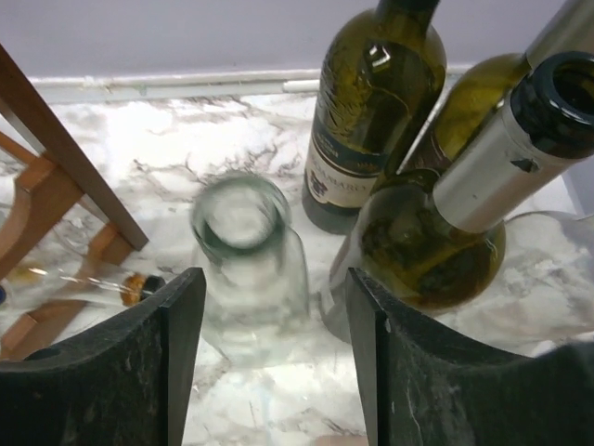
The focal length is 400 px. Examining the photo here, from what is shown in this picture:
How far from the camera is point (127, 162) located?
1.356 ft

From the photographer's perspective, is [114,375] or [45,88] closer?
[114,375]

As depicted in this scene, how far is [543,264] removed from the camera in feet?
0.638

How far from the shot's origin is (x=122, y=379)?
7.4 cm

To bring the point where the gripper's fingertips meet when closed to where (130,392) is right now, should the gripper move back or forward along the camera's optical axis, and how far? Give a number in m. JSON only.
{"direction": "back", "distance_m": 0.072}

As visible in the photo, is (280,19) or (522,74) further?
(280,19)

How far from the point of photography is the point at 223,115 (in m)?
0.445

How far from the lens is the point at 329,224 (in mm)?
379

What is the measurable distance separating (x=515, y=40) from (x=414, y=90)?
354mm

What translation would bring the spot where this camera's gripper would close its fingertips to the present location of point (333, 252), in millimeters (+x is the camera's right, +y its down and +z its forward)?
(43, 9, 243)

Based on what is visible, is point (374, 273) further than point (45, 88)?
No

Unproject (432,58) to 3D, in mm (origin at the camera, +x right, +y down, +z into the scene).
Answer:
(73, -90, 219)

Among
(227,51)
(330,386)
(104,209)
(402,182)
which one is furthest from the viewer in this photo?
(227,51)

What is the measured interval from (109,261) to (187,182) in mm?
111

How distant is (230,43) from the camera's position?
1.444ft

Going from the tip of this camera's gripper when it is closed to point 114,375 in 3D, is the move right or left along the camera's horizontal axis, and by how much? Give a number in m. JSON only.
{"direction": "left", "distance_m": 0.025}

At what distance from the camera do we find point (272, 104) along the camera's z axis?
1.498ft

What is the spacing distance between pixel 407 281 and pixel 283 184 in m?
0.241

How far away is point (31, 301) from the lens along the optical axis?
12.43 inches

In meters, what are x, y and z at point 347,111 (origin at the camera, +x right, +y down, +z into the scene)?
(0.030, -0.066, 0.240)

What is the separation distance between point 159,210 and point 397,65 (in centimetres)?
27.2

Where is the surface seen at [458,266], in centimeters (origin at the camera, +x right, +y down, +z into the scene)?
(7.4, 2.0, 18.5)

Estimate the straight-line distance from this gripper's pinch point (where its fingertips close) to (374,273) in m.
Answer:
0.075

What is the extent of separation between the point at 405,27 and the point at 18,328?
0.339m

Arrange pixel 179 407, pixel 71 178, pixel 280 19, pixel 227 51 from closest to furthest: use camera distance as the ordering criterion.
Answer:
pixel 179 407, pixel 71 178, pixel 280 19, pixel 227 51

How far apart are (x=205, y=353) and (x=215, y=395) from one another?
1.39 inches

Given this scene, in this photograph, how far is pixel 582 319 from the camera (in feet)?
0.648
